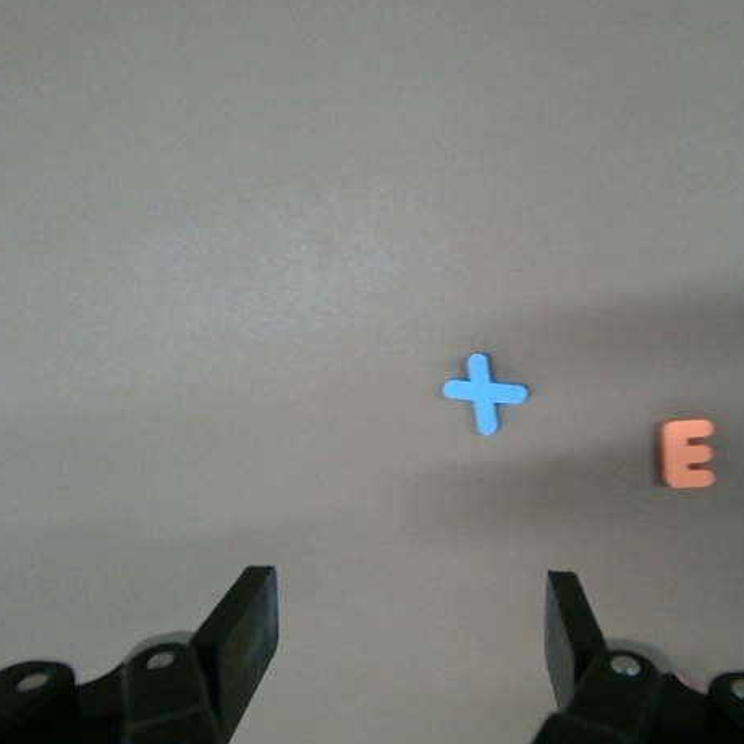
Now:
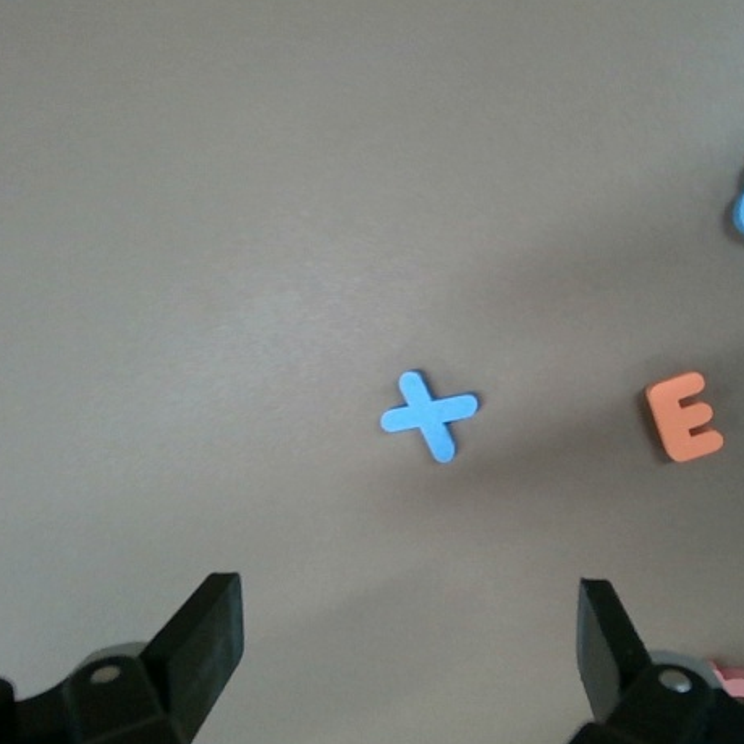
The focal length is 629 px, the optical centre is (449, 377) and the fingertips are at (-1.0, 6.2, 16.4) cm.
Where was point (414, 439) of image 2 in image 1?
[466, 409]
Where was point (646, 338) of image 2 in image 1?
[675, 382]
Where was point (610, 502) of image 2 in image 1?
[608, 506]
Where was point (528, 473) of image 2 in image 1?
[550, 463]
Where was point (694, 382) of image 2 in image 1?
[704, 427]
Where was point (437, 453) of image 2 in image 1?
[482, 426]
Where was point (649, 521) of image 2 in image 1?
[634, 530]
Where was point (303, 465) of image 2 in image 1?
[366, 404]
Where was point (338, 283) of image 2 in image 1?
[440, 265]
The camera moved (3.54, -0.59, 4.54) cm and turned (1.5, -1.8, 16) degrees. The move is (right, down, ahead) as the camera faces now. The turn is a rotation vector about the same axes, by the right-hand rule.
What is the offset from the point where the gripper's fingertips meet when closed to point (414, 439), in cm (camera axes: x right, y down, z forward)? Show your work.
Match in image 1: (466, 409)
Lens distortion: small
With the camera's turn undone = (466, 409) rotated by (-1.5, 1.8, -16) degrees = (496, 417)
Parallax in x = 496 - 414 = 82 px
Pixels from centre = 496 - 449 = 47 px
Depth = (focal length · move right - pixels from centre · move ahead) / parallax = (629 · 3.54 - 47 · 4.54) / 82 = (2226.66 - 213.38) / 82 = 2013.28 / 82 = 24.6 cm
Right of the camera = (x - centre x) · depth / focal length = (414 - 449) · 24.6 / 629 = -1.4 cm
Down from the camera = (y - centre y) · depth / focal length = (439 - 377) · 24.6 / 629 = 2.4 cm
From the fingertips = (right, down, depth) - fingertips = (-1.4, 2.4, 24.6) - (-1.0, 6.2, 16.4) = (-0.4, -3.8, 8.2) cm
Between the fingers? no
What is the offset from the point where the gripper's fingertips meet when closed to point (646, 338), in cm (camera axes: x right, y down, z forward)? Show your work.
Match in image 1: (675, 382)
Lens distortion: small
With the camera's turn undone = (675, 382) rotated by (-1.5, 1.8, -16) degrees = (692, 332)
Parallax in x = 692 - 646 = 46 px
Pixels from centre = 692 - 449 = 243 px
Depth = (focal length · move right - pixels from centre · move ahead) / parallax = (629 · 3.54 - 243 · 4.54) / 46 = (2226.66 - 1103.22) / 46 = 1123.44 / 46 = 24.4 cm
Right of the camera = (x - centre x) · depth / focal length = (646 - 449) · 24.4 / 629 = 7.6 cm
Down from the camera = (y - centre y) · depth / focal length = (338 - 377) · 24.4 / 629 = -1.5 cm
From the fingertips = (right, down, depth) - fingertips = (7.6, -1.5, 24.4) - (-1.0, 6.2, 16.4) = (8.6, -7.7, 8.0) cm
Between the fingers? no
